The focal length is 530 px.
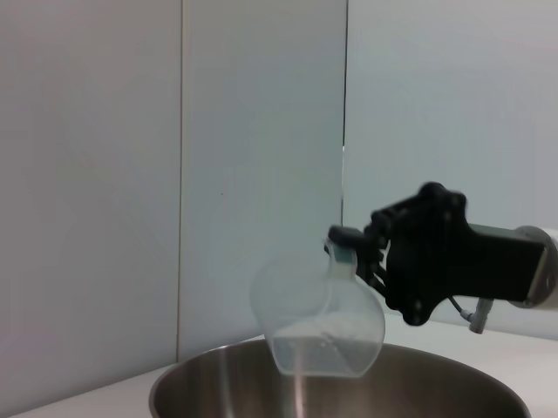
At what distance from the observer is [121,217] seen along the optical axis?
1.897 ft

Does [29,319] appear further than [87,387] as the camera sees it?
No

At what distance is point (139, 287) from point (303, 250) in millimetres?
335

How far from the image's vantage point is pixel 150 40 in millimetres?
597

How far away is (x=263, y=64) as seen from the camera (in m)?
0.765

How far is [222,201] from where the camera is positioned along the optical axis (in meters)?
0.708

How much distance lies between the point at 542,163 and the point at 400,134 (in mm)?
223

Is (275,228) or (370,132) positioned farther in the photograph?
(370,132)

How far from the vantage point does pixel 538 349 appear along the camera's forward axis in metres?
0.730

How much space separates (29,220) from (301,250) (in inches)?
18.16

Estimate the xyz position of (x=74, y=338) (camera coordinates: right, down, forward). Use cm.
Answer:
(-20.1, 12.9, 54.1)

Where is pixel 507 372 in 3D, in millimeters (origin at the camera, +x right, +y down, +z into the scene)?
(276, 190, 631)

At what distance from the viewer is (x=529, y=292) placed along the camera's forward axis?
37.1cm

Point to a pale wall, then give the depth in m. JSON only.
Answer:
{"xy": [97, 175], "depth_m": 0.551}

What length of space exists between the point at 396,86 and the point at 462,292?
0.607 m

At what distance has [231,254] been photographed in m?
0.727

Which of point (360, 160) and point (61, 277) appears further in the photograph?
point (360, 160)

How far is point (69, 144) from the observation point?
1.719 feet
